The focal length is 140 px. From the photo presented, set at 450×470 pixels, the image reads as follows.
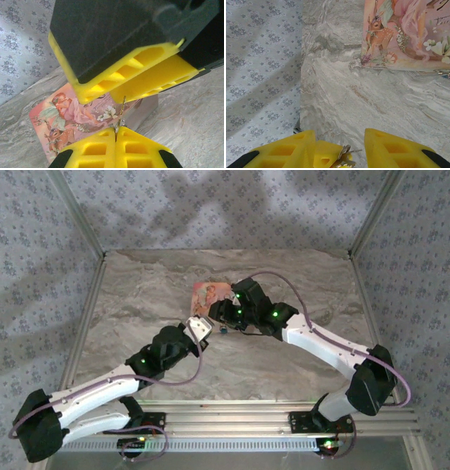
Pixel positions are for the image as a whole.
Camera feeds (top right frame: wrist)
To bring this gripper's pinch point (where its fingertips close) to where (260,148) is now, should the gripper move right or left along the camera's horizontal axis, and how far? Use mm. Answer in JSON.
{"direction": "left", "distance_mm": 39}

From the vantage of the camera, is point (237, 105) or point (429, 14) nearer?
point (429, 14)

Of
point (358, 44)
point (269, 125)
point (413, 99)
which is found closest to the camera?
point (413, 99)

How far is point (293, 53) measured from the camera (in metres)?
0.66

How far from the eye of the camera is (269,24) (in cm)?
58.1

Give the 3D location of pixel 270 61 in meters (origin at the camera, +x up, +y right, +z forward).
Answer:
(0.098, -0.296, 0.593)

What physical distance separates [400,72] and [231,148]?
0.65 metres

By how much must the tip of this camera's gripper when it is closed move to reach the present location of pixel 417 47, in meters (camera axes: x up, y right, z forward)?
(0.082, 0.100, 0.081)

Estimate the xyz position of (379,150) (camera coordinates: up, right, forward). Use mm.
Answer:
(-31, 19, 64)

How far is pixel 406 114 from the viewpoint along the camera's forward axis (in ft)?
0.88

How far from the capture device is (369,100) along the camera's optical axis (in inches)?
13.15

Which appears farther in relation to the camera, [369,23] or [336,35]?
[336,35]

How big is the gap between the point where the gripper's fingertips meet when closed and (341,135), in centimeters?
34.3

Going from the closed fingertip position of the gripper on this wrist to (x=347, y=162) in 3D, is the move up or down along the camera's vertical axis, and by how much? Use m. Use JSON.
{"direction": "down", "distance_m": 0.027}

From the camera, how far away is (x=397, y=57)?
0.635 feet

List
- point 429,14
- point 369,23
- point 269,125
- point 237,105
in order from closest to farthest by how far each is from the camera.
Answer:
point 429,14
point 369,23
point 237,105
point 269,125

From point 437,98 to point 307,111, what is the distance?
1.523 ft

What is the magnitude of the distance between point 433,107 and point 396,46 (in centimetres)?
13.1

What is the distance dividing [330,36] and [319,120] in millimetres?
298

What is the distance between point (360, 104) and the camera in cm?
35.4

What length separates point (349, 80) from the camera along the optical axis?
38.4 cm

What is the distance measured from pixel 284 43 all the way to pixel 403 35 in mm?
566

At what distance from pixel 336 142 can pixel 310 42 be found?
37.9 centimetres

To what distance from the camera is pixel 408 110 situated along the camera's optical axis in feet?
0.87

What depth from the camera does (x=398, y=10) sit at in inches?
7.52

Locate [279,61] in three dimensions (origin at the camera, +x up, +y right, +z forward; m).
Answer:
(0.101, -0.269, 0.616)
